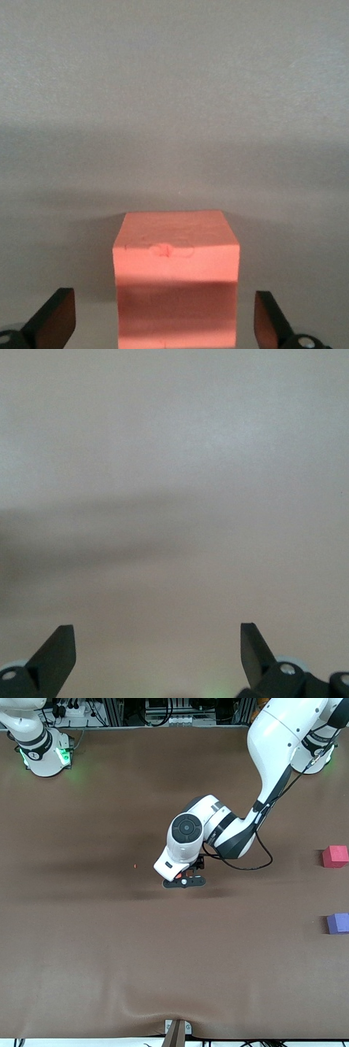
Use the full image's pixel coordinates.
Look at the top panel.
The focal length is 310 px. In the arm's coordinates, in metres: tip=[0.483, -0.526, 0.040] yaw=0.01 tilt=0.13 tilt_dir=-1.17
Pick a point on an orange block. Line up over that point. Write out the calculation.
Orange block: pixel (175, 276)
Where the gripper would land: (165, 307)
Gap right in the image ≈ 0.006 m
Gap up in the image ≈ 0.024 m
Image right, in the arm's axes = (cos(yaw), sin(yaw)) = (cos(0.01), sin(0.01)) = (1.000, 0.010)
Image up, in the arm's axes = (-sin(yaw), cos(yaw)) = (-0.010, 1.000)
Move = gap right * image right + gap up * image up = 0.006 * (1.000, 0.010) + 0.024 * (-0.010, 1.000) = (0.006, 0.024) m
Goal = tip + move = (0.483, -0.526) + (0.006, 0.024) = (0.489, -0.502) m
Length of the move = sqrt(0.006^2 + 0.024^2) = 0.025 m
Lined up already (within 0.02 m)? 0.025 >= 0.02, so no
